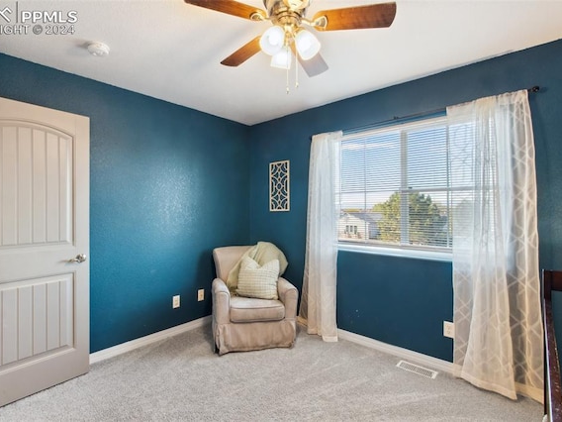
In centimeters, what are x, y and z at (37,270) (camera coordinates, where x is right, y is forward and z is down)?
(-168, 196, 41)

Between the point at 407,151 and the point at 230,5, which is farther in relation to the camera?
the point at 407,151

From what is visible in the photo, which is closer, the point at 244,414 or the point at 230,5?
the point at 230,5

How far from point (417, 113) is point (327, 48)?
3.29 ft

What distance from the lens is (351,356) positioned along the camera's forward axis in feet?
8.39

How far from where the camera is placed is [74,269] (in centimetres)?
214

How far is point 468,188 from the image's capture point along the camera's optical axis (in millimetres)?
2239

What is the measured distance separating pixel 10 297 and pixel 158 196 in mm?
1350

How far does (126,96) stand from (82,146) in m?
0.70

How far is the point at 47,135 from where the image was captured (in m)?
2.02

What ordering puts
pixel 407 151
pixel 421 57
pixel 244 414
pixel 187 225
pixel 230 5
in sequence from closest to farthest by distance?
1. pixel 230 5
2. pixel 244 414
3. pixel 421 57
4. pixel 407 151
5. pixel 187 225

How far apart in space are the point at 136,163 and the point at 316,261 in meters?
1.97

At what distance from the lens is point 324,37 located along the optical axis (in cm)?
185

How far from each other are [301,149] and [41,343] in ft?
9.16

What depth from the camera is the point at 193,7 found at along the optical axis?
156cm

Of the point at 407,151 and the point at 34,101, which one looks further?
the point at 407,151

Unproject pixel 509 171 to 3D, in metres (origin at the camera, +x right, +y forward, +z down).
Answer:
(1.55, 2.07, -0.27)

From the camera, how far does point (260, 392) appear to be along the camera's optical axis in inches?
79.6

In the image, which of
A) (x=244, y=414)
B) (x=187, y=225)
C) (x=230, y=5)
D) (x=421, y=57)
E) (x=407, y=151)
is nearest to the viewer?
(x=230, y=5)

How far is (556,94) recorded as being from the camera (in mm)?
1971

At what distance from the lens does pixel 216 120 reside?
11.1 ft

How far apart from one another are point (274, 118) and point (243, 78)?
1.11 metres

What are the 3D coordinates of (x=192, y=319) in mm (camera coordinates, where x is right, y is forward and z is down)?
(-961, 3141, 1170)
